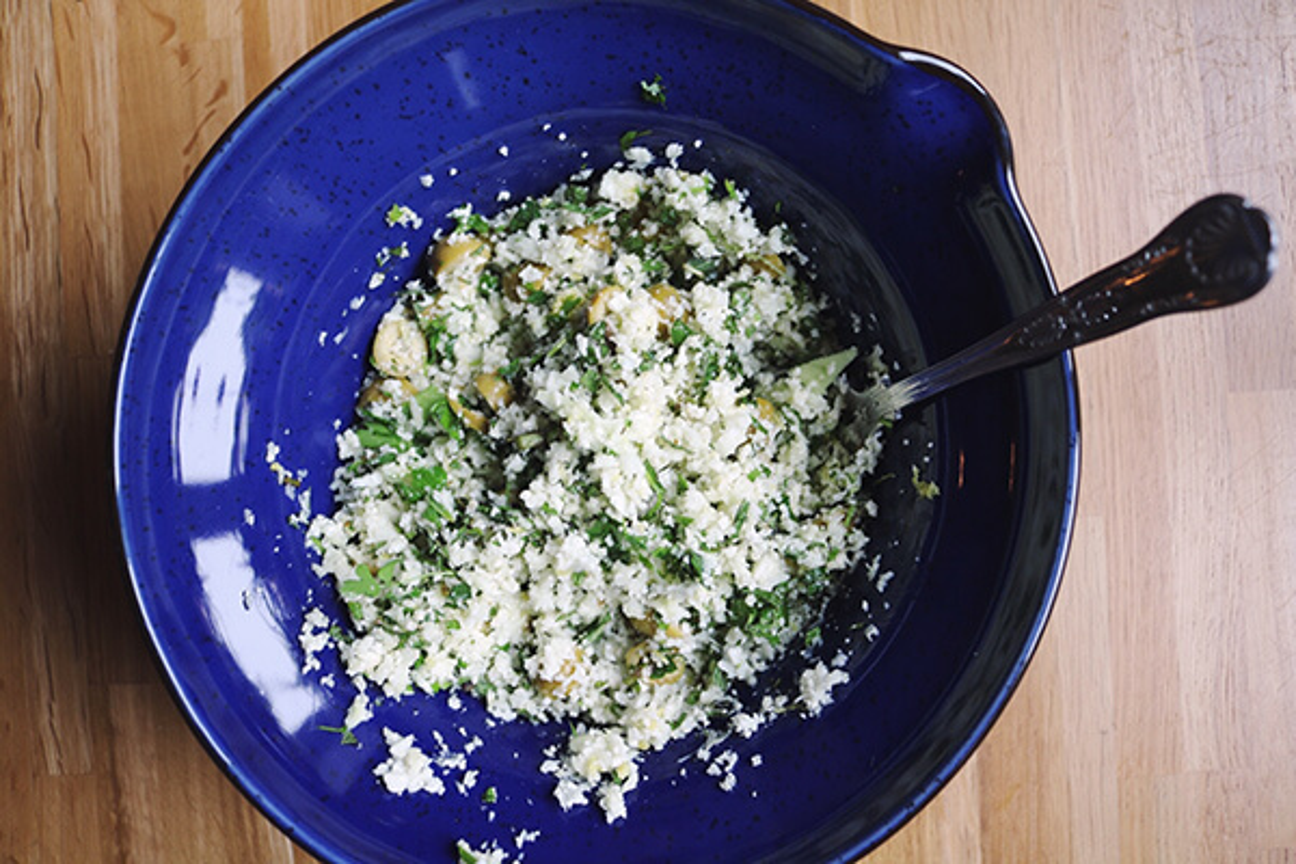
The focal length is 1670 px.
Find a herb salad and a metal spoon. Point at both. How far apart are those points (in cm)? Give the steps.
Herb salad: at (601, 471), depth ≈ 51.9 cm
Metal spoon: at (1115, 299), depth ≈ 44.9 cm
Gap in the image plane ≈ 14.8 cm
Depth gap = 51.9 - 44.9 = 7.0 cm
Straight-line distance = √(gap in the image plane² + depth gap²) = √(14.8² + 7.0²) = 16.4 cm
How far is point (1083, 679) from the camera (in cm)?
59.5
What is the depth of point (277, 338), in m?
0.530
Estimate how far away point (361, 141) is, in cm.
52.5
